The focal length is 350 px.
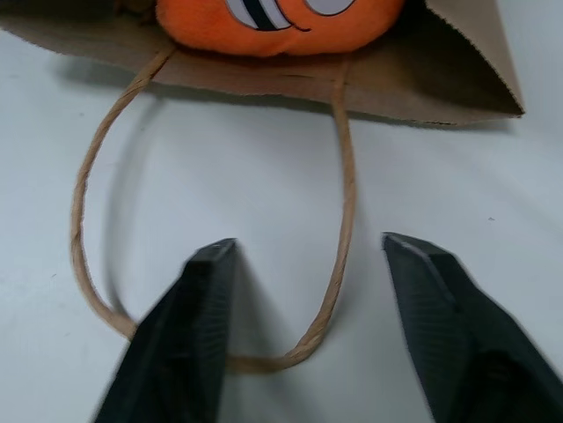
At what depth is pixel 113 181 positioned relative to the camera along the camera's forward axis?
4.49 inches

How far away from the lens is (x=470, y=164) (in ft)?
0.390

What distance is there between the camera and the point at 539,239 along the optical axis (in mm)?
109

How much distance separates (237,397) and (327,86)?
0.104 metres

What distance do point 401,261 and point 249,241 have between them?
0.144 feet

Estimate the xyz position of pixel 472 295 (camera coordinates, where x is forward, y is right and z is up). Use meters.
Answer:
(0.069, 0.039, -0.017)

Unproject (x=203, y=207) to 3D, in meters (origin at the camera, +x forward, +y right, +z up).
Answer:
(0.111, -0.023, 0.001)

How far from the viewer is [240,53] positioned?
121mm

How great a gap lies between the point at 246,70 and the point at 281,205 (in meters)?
0.053

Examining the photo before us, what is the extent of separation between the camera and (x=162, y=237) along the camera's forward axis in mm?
106

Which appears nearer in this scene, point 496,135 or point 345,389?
point 345,389

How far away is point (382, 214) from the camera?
0.108 meters

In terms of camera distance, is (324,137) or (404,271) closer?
(404,271)

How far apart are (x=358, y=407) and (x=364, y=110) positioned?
0.307 feet

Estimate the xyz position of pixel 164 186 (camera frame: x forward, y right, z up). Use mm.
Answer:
(114, -37, 8)

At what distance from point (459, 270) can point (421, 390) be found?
27mm

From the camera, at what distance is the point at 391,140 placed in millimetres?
122

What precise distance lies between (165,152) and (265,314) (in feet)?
0.211

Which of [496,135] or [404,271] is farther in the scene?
[496,135]

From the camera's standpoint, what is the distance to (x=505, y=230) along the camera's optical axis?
0.360 feet

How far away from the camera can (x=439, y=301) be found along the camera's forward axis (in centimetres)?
7.0
